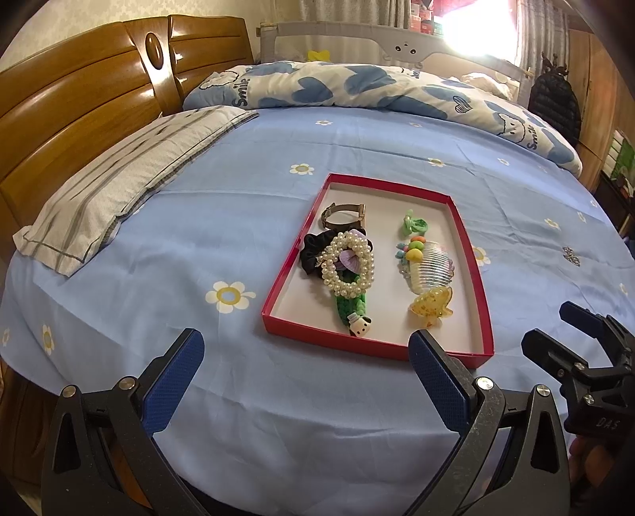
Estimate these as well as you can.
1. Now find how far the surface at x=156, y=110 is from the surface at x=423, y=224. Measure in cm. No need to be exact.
103 centimeters
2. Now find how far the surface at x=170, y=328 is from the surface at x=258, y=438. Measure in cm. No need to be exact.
14 centimeters
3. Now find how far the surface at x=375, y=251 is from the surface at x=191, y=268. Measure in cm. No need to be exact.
23 centimeters
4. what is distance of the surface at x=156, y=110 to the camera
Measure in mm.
714 millimeters
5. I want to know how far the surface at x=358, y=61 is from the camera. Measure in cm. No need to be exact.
117 centimeters
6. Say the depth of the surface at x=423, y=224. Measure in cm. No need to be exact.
33 centimeters
